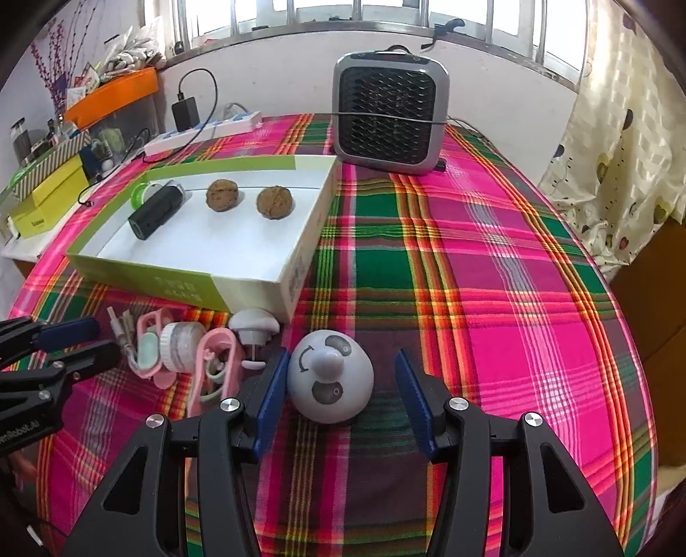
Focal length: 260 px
The camera depth at the spot at pixel x=221, y=318 is 14.7 cm.
In this image, the depth of the spot at pixel x=346, y=276 is roughly 16.7 cm.
Comparing the spot at pixel x=307, y=277 and the spot at pixel x=514, y=372, the smaller distance from the camera belongs to the spot at pixel x=514, y=372.
The spot at pixel x=420, y=380 sits 9.1 cm from the camera.
The picture puts the spot at pixel x=428, y=369 at a depth of 12.7 cm.
The estimated depth of the spot at pixel x=228, y=95 from the camera is 46.0 cm.
The segment joining the spot at pixel x=346, y=276 and the spot at pixel x=428, y=369 has a length of 7.6 cm.
